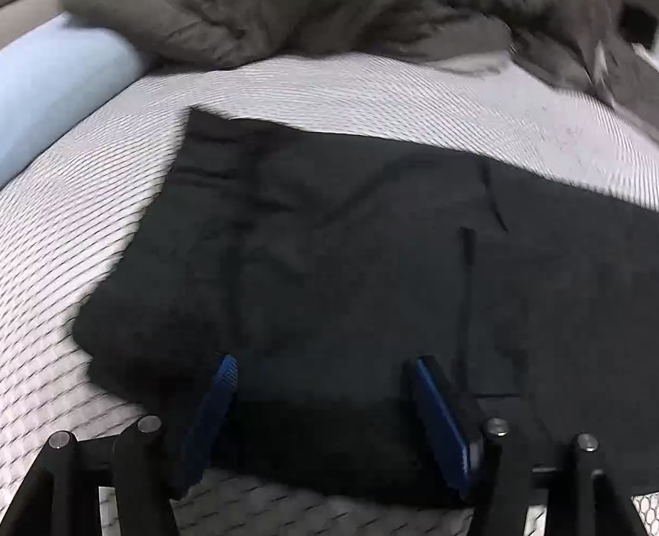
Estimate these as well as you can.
Tell me how much more distant point 504,117 is than point 400,273. Round it.
Answer:
17 centimetres
Is point 539,177 nearer the camera than point 249,202 is?
Answer:
no
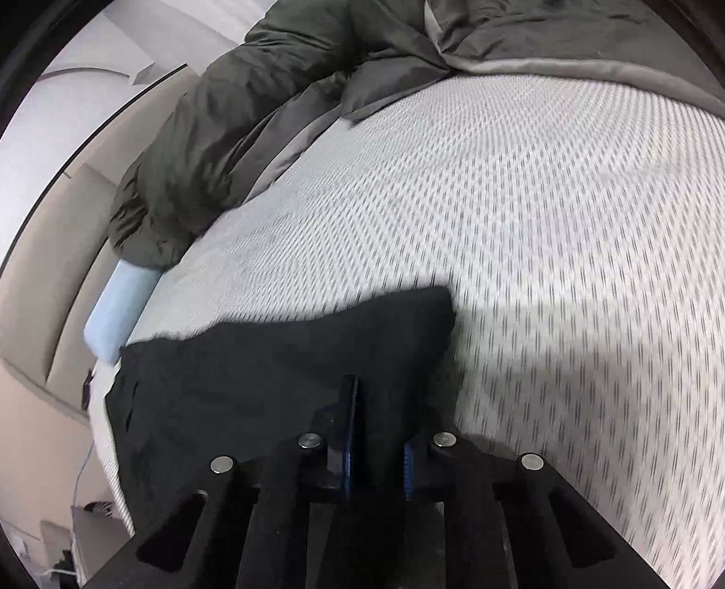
Is point 285,458 nearer the camera than point 291,93 is?
Answer:
yes
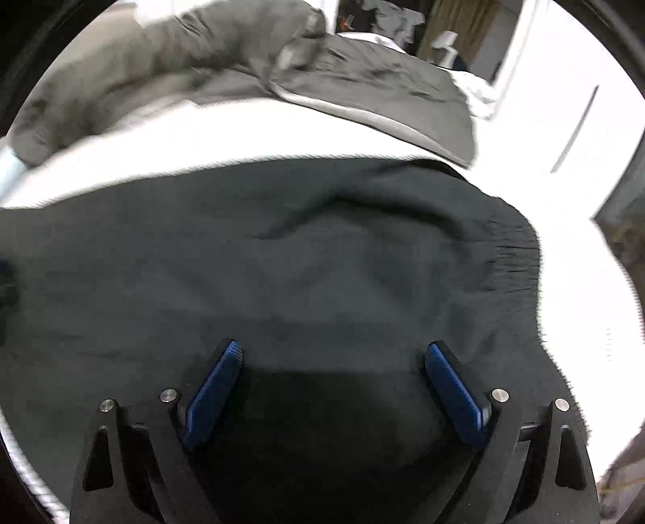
Is point 368,219 nearer the camera than point 352,72 is?
Answer:
yes
